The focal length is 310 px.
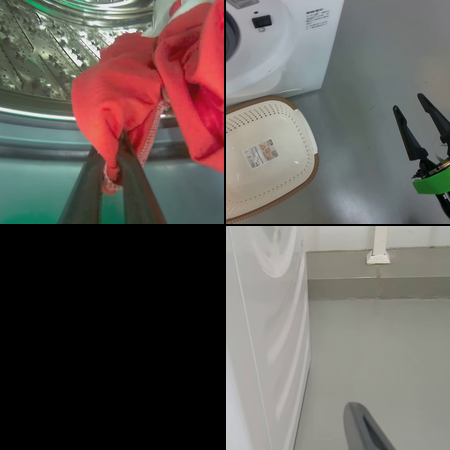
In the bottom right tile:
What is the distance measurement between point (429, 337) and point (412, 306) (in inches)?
5.85

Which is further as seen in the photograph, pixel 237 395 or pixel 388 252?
pixel 388 252

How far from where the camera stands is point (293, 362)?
472 mm

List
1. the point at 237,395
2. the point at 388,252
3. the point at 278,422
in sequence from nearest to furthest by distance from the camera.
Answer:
the point at 237,395
the point at 278,422
the point at 388,252

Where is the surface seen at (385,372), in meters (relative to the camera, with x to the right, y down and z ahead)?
(0.100, 0.078, 0.720)

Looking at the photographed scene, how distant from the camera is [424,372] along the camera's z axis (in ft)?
2.375

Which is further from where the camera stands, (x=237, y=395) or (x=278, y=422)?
(x=278, y=422)

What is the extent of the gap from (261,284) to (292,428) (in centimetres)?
27.8

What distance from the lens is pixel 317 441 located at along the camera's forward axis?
1.809ft

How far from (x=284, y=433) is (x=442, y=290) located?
2.379 feet

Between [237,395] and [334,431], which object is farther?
[334,431]

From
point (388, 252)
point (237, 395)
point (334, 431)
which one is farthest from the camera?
point (388, 252)

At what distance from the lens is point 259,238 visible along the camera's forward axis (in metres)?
0.276

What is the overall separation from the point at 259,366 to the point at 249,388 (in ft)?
0.100

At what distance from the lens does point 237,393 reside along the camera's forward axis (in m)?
0.239

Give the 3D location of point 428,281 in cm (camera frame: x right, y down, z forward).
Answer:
(24.6, -15.8, 96.3)

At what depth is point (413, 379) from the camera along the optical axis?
0.705 m

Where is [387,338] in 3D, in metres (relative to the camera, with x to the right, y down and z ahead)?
(0.118, 0.002, 0.828)

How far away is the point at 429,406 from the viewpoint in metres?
0.641

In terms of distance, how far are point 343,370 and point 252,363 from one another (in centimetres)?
45.9

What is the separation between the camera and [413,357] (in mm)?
768

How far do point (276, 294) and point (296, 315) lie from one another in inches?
5.24

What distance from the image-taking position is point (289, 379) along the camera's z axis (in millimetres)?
443
